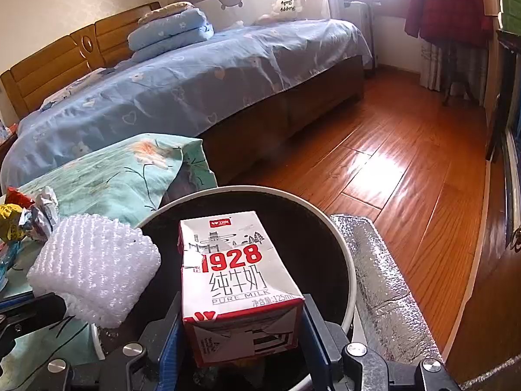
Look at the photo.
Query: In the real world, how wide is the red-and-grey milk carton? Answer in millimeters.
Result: about 46 mm
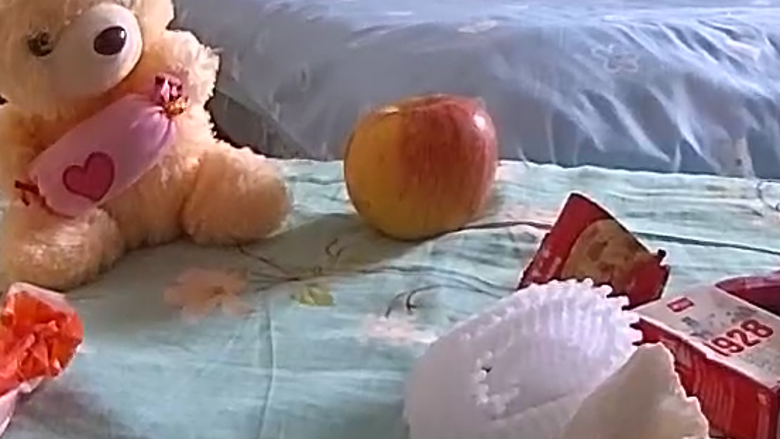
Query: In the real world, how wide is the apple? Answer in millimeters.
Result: about 90 mm
